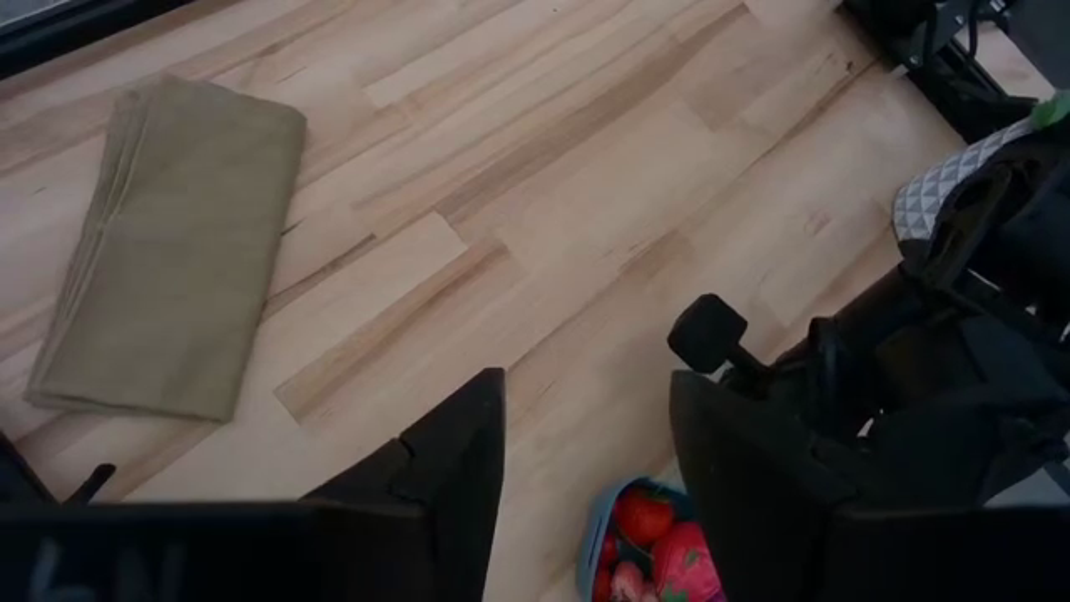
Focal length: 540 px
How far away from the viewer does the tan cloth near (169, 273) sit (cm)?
36.5
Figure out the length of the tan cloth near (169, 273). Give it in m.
0.238
